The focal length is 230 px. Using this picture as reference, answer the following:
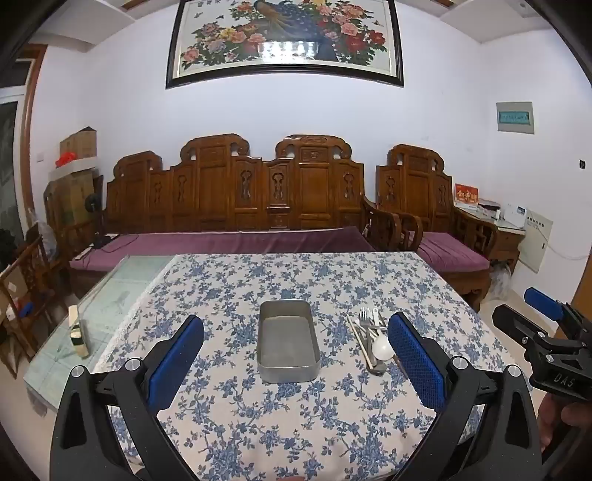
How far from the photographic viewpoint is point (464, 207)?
1.49 m

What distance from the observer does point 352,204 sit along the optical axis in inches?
59.98

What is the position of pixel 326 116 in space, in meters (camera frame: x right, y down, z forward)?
(0.216, -0.939, 1.374)

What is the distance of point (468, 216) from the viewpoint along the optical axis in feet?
4.31

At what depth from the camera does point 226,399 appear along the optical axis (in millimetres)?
350

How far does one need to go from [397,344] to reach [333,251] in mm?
1121

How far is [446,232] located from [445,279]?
2.252 ft

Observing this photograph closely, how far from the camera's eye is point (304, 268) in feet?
2.69

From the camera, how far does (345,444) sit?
0.880 ft

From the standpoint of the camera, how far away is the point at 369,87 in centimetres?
127.5

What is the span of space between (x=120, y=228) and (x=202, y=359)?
1700 millimetres

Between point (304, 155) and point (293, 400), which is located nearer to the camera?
point (293, 400)

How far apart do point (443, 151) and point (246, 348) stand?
1.93 m

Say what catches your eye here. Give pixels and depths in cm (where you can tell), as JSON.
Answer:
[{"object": "small yellow-white box", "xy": [78, 331]}, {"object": "carved wooden sofa", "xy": [236, 199], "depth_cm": 149.8}, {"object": "empty grey metal tray", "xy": [289, 366]}]

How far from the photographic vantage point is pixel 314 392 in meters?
0.38

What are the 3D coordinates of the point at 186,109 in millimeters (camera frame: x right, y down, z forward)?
(-809, -1054, 1299)

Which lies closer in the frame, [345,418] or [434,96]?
[345,418]

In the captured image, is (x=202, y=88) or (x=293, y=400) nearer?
(x=293, y=400)
